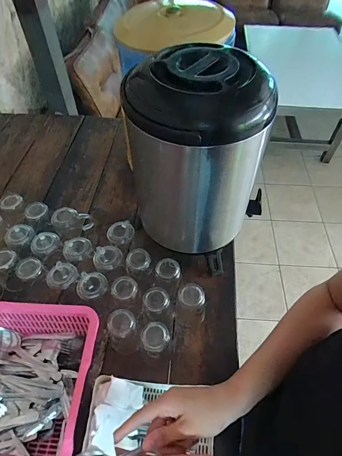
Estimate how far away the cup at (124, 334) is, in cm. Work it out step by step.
Endpoints: (119, 309), (124, 354)
Real size ≈ 9.0 cm
Apparent size = √((124 - 119)² + (354 - 309)²) = 45 px
Focal length ≈ 290 px
Depth = focal length · real size / apparent size = 290 · 9.0 / 45 = 58.0 cm
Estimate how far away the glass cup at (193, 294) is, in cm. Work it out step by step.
Endpoints: (177, 296), (205, 296)
Real size ≈ 5.8 cm
Apparent size = 205 - 177 = 28 px
Depth = focal length · real size / apparent size = 290 · 5.8 / 28 = 60.1 cm
